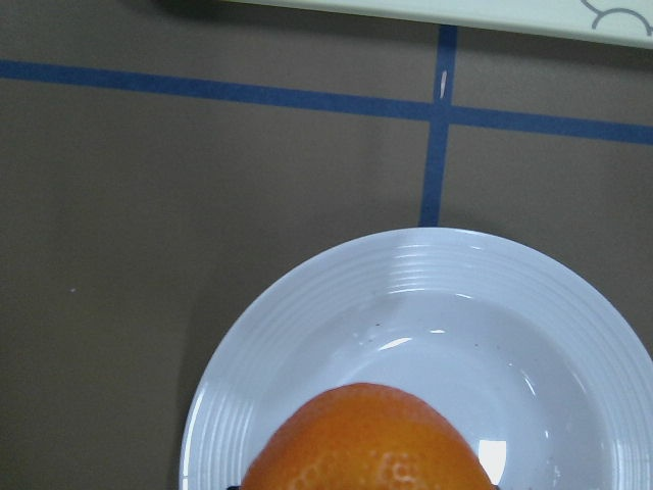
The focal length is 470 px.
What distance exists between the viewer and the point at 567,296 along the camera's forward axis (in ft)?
0.69

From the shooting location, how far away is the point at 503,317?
0.22 metres

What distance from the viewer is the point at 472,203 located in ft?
0.81

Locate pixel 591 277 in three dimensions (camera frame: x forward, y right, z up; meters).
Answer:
(0.244, 0.136, -0.015)

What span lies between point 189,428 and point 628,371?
194 mm

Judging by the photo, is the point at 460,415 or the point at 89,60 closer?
the point at 460,415

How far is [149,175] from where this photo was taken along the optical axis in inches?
9.97

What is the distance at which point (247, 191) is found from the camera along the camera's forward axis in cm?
25.1

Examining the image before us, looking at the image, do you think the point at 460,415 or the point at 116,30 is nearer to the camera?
the point at 460,415

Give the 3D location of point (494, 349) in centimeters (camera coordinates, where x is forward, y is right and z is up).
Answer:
(22.5, 7.9, -4.8)

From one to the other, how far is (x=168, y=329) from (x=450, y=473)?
164 mm

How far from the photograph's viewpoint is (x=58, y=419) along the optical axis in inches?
9.70

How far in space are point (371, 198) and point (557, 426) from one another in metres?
0.14

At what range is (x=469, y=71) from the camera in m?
0.25

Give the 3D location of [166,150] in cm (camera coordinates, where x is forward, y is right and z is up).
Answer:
(25.4, -8.6, 5.2)

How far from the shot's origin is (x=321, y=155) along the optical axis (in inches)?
9.89

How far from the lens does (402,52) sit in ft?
0.83

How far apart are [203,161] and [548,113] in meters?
0.18

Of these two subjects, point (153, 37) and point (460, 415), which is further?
point (153, 37)

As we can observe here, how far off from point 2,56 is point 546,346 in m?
0.32

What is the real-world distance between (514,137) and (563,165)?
2.9cm
